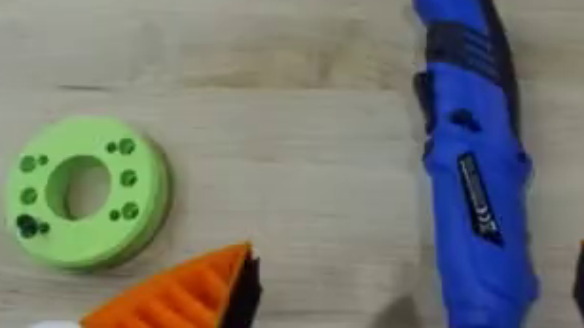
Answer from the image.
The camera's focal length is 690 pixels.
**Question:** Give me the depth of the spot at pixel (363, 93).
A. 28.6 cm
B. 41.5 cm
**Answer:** B

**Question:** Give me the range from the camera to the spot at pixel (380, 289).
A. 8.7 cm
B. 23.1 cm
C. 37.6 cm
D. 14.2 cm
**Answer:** C

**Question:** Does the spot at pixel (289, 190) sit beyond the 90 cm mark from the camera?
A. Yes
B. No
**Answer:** B

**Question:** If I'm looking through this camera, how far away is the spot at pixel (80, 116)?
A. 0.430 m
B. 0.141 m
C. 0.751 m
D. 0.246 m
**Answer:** A

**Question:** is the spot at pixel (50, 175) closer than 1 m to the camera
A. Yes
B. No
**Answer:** A

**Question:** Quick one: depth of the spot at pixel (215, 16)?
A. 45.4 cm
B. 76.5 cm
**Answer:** A

